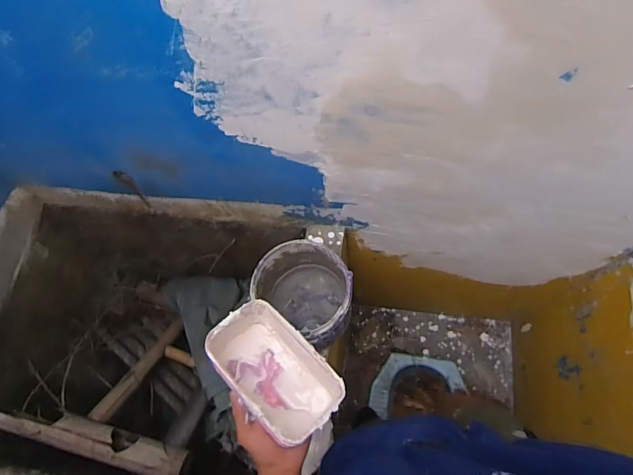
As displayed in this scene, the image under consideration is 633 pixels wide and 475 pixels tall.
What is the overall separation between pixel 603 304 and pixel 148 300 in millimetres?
1484

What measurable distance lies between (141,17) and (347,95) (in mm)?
279

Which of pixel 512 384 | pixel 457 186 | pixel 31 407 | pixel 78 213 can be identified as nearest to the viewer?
pixel 457 186

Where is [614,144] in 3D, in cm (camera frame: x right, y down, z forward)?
(43.3, -13.5, 57.3)

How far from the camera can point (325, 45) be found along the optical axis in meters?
0.486

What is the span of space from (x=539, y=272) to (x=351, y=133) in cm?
72.3

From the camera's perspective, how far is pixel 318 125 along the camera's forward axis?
629 millimetres

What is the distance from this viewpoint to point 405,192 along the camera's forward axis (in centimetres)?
79.0

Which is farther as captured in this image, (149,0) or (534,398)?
(534,398)

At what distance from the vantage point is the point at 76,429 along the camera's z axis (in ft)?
3.108

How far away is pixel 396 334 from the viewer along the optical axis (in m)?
1.575

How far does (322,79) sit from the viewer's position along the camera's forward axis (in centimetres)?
54.0

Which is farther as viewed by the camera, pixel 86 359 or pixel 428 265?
pixel 86 359

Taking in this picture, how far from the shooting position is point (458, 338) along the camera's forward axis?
1572 millimetres

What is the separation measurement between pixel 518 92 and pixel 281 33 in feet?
1.013

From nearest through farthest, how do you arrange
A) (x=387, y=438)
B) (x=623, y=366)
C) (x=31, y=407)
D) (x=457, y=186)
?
(x=387, y=438) → (x=457, y=186) → (x=623, y=366) → (x=31, y=407)

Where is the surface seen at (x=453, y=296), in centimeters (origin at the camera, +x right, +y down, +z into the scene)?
(55.6, 23.9, 160.0)

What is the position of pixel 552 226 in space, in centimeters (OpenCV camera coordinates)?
(49.2, -2.4, 82.5)

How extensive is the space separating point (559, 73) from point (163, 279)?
4.906 ft

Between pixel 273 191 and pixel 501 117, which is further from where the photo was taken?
pixel 273 191

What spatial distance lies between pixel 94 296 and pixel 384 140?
3.856 ft

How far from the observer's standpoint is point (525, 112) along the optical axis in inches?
21.12

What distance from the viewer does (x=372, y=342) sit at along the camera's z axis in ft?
5.131
